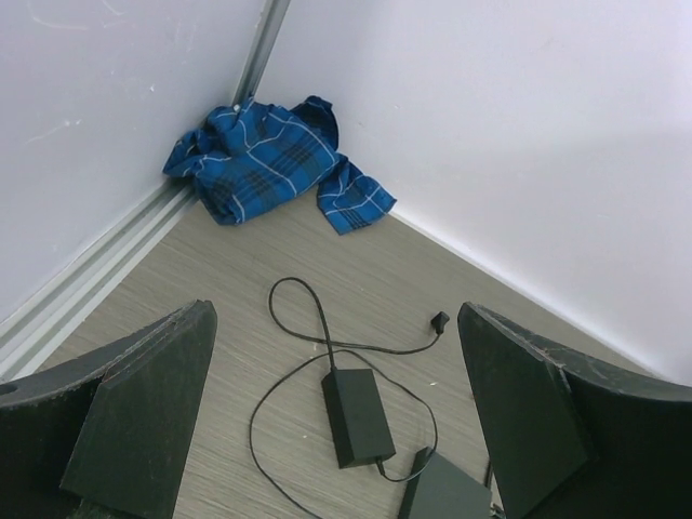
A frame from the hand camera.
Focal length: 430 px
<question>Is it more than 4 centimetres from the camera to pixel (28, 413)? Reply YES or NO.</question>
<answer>YES</answer>
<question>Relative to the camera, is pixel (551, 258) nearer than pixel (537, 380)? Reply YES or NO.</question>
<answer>NO</answer>
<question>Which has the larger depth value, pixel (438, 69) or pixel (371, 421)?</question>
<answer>pixel (438, 69)</answer>
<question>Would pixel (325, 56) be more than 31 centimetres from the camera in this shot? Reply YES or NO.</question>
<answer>YES</answer>
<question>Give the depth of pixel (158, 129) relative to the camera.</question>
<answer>54.5 centimetres</answer>
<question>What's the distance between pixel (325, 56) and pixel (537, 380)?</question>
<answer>72.3 centimetres</answer>
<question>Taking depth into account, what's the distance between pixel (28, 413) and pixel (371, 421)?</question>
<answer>46.0 centimetres</answer>
